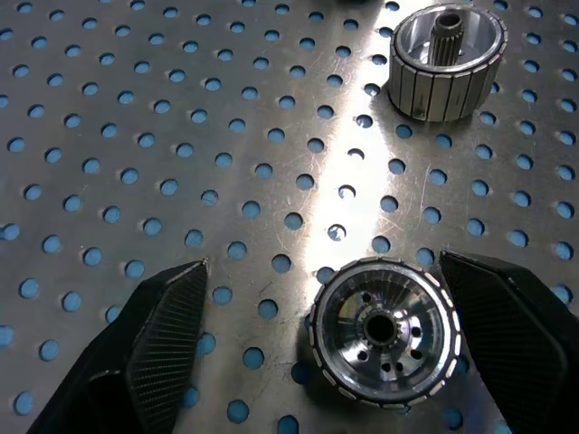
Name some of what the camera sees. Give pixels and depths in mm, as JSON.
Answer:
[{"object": "steel tray", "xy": [225, 136], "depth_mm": 135}]

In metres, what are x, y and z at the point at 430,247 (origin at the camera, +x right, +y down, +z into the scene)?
(0.047, 0.010, 0.120)

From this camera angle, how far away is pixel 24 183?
0.128 meters

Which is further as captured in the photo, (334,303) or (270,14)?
(270,14)

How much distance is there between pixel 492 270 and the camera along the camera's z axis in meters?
0.079

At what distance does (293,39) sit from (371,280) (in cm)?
11.1

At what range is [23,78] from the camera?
0.145 metres

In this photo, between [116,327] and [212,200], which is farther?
[212,200]

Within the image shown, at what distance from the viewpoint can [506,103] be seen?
14.0 centimetres

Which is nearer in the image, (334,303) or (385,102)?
(334,303)

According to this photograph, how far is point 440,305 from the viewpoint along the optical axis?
0.305 feet

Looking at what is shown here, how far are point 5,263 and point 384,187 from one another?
13.3 cm

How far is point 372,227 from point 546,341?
2.60 inches

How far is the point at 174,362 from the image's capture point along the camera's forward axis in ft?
0.255

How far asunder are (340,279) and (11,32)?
0.180 meters

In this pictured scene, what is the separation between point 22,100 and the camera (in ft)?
0.463

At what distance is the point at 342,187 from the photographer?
129 millimetres

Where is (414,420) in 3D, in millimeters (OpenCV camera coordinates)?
(35, 58, 101)
